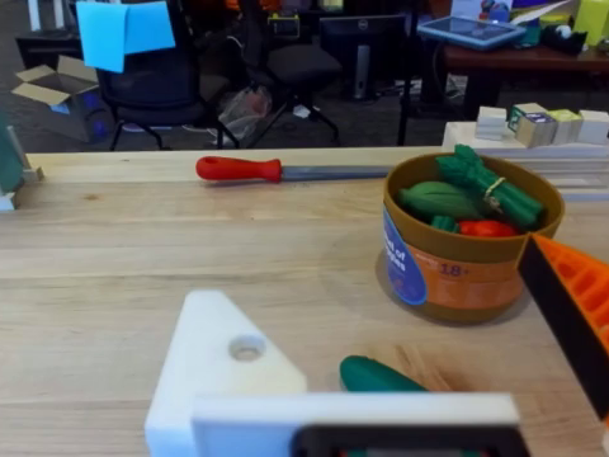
the point at (404, 267) depth from viewpoint: 37.5 centimeters
deeper of the point at (424, 197) and the point at (278, 53): the point at (278, 53)
range the point at (424, 197) to the point at (97, 324): 30.2 centimeters
the point at (199, 175) depth from viewpoint: 56.7 centimeters
real distance the point at (199, 175) to the point at (56, 18): 434.9 centimeters
greater camera distance (the point at (97, 324), the point at (310, 146)): the point at (310, 146)
3D distance between the point at (310, 146) and the point at (404, 267): 224.0 centimeters
